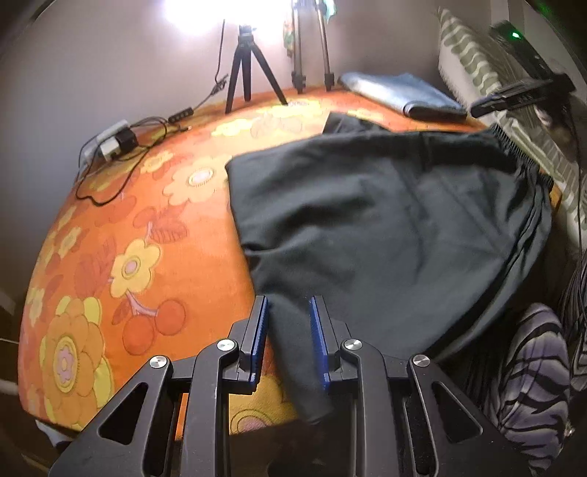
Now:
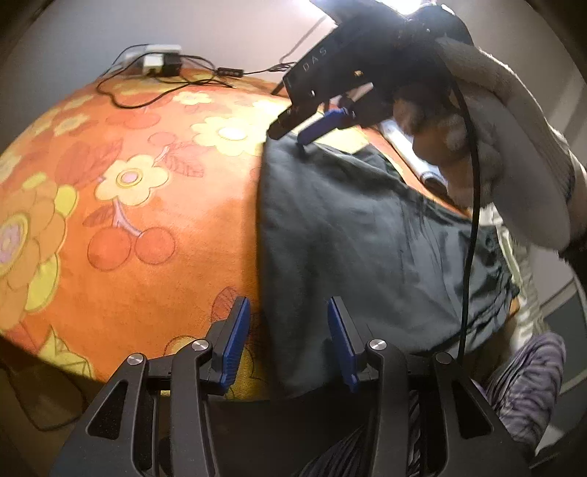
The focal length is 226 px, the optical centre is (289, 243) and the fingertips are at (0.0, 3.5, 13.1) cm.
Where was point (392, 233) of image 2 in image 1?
[390, 193]
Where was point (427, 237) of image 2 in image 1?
[435, 174]
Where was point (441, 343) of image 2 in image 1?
[486, 290]
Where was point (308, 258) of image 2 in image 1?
[300, 269]
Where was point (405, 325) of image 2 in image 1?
[433, 295]
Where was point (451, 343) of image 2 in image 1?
[501, 282]
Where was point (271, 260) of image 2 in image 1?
[265, 287]
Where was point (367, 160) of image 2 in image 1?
[338, 129]
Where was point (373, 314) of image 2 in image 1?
[392, 301]
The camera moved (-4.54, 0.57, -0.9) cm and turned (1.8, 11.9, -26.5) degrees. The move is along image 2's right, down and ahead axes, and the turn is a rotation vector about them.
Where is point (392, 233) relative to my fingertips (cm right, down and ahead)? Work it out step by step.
In image 1: (390, 193)
Lens distortion: small
Corrected for the turn = (390, 193) rotated by (-1.8, -11.9, 26.5) degrees = (348, 240)
Shift in x = 348 - 392 = -44 px
Pixels from centre = 348 - 289 = 59 px
Depth = (focal length · move right - pixels from centre · move ahead) / shift = (226 · (-4.54) - 59 · (-0.9)) / (-44) = (-1026.04 - (-53.1)) / (-44) = -972.94 / (-44) = 22.1 cm
Right of the camera ≈ 10.9 cm
Down from the camera ≈ -1.1 cm
From the fingertips = (right, down, depth) - fingertips = (10.9, -1.1, 22.1) - (0.0, 3.5, 13.1) = (10.9, -4.6, 9.0) cm
Would the fingertips close on that exact spot? no
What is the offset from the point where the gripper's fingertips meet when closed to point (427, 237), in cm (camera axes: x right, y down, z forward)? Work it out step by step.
In image 1: (435, 174)
Lens distortion: too large to triangulate
Estimated depth ≈ 24.2 cm
Right of the camera ≈ 17.0 cm
Down from the camera ≈ -0.7 cm
From the fingertips = (right, down, depth) - fingertips = (17.0, -0.7, 24.2) - (0.0, 3.5, 13.1) = (17.0, -4.2, 11.1) cm
Would the fingertips close on that exact spot? no
